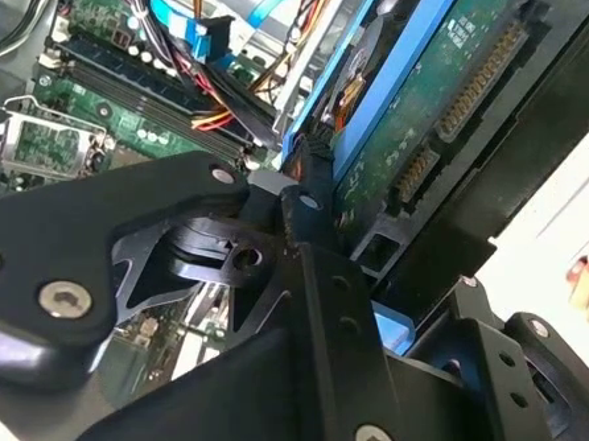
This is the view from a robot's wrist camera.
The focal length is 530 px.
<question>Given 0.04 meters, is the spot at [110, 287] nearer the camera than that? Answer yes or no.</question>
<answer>no</answer>
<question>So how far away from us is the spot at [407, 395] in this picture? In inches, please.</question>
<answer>around 3.2 inches</answer>
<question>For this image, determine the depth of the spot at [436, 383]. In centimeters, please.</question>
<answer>around 8.7 centimeters</answer>
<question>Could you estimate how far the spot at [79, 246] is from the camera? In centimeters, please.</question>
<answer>around 7.6 centimeters</answer>
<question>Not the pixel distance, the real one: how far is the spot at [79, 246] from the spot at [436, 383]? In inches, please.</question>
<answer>around 2.4 inches</answer>
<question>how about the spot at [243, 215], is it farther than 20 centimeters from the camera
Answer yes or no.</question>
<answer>no</answer>
